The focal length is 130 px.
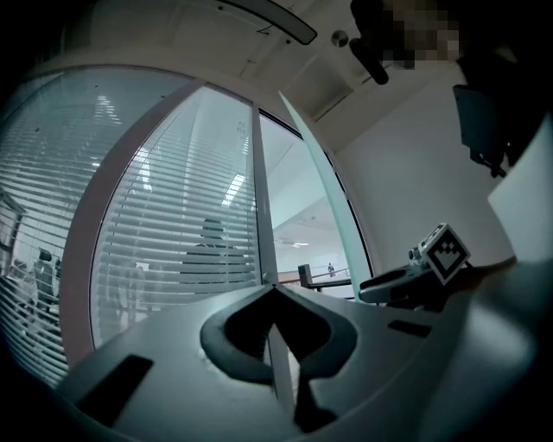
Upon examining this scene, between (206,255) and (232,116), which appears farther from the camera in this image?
(232,116)

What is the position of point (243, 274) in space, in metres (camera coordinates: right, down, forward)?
(-0.080, 0.140, 0.314)

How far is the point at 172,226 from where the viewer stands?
0.255 metres

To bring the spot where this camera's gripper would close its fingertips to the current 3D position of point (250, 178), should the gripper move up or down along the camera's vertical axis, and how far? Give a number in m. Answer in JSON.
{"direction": "up", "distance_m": 0.211}

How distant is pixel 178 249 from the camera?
0.808ft

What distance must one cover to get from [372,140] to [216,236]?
182.7 cm

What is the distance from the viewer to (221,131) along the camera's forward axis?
48.3 cm

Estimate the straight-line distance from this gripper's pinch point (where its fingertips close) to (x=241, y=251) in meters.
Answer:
0.250

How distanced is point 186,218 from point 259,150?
460mm

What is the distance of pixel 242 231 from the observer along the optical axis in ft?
1.194

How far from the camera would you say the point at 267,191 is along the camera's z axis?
1.567ft

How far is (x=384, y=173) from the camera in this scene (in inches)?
41.68

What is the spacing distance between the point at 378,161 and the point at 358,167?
0.243 metres

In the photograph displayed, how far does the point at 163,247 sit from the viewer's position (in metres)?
0.227

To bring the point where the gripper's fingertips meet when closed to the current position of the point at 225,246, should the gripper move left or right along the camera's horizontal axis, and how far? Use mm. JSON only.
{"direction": "left", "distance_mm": 135}

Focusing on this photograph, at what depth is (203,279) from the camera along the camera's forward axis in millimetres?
255

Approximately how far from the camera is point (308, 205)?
2.126 m

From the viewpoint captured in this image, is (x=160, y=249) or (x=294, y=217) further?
(x=294, y=217)

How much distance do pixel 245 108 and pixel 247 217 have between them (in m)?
0.850

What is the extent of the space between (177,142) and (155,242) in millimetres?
332

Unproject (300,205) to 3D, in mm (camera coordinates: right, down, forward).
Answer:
(454, -276, 2276)

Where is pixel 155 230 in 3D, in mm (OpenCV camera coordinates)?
(-262, 21, 226)

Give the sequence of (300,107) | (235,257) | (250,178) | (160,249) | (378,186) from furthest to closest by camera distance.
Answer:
(300,107)
(378,186)
(250,178)
(235,257)
(160,249)

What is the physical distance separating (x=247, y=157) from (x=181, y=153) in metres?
0.256

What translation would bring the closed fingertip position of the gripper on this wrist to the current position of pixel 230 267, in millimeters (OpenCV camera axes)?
(-118, 63, 194)

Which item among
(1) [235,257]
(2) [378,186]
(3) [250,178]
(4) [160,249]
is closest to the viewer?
(4) [160,249]
